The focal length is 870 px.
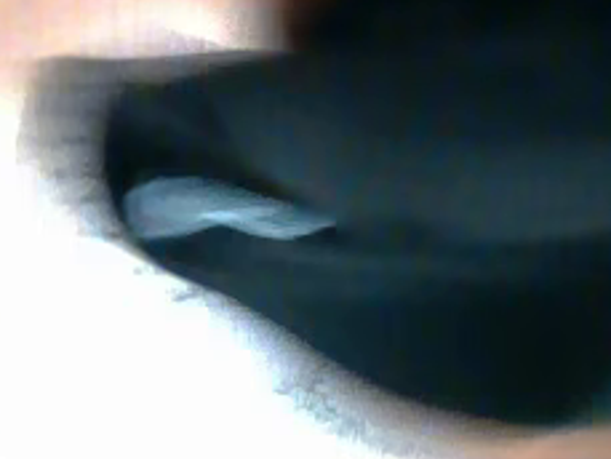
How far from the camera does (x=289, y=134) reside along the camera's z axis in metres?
0.21

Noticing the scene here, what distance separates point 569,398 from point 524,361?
2.3cm

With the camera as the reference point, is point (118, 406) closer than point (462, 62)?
No

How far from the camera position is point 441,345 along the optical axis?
240 mm

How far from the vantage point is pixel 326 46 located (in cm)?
20.0

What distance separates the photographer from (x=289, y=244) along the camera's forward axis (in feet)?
0.72

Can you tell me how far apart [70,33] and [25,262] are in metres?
0.06

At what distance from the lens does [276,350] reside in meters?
0.23

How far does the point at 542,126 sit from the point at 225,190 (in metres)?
0.08

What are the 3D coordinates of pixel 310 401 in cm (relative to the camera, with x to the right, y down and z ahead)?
(0.2, 4.9, 24.5)

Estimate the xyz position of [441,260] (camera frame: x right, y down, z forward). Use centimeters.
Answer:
(3.6, 0.8, 22.8)

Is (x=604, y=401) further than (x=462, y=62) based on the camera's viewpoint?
Yes

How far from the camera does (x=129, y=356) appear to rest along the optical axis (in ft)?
0.75

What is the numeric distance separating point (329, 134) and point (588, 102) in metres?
0.07

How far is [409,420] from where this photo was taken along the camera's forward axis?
0.25 m

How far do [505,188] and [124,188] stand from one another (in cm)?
9.4

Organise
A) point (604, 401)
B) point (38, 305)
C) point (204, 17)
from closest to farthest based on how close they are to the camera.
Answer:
point (204, 17), point (38, 305), point (604, 401)

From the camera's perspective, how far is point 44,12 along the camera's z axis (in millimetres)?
189

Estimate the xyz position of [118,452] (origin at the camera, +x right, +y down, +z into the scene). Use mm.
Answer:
(-52, 63, 243)

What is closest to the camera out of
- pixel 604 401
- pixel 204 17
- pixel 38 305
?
pixel 204 17

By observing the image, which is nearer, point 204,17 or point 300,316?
point 204,17

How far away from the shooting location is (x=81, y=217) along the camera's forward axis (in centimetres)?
21.1

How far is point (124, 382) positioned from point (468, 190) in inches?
4.10
